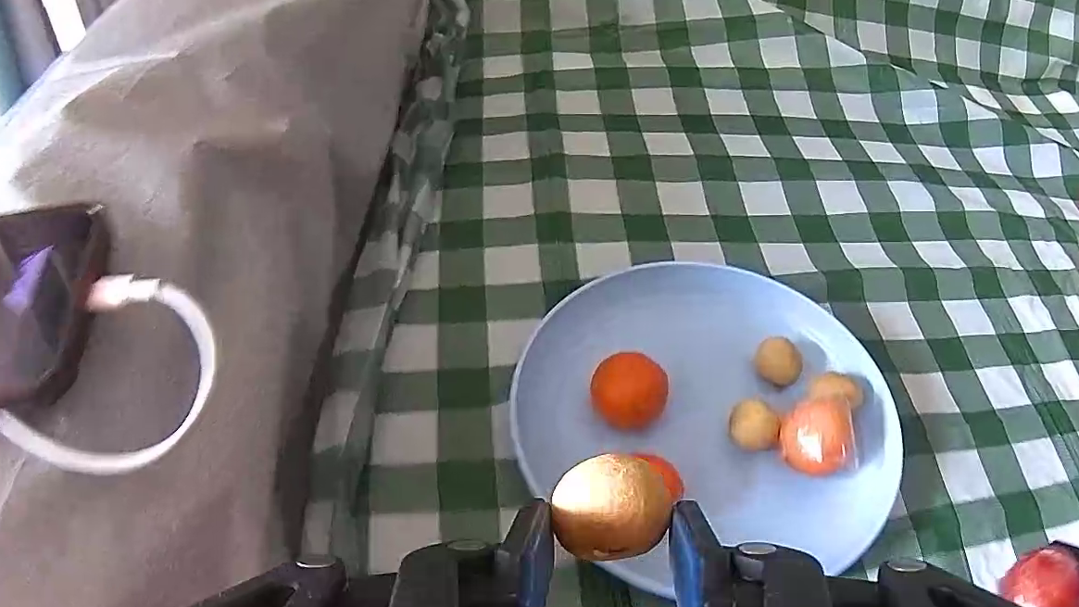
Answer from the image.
* **the small tan fruit at (611, 502) - width:** 0.024 meters.
* **the orange fruit at (632, 385) - width:** 0.038 meters.
* **larger camera distance the orange fruit at (632, 385) or the light blue plate at (698, 319):** The light blue plate.
* **the small red fruit at (1048, 582) camera depth:** 0.157 meters.
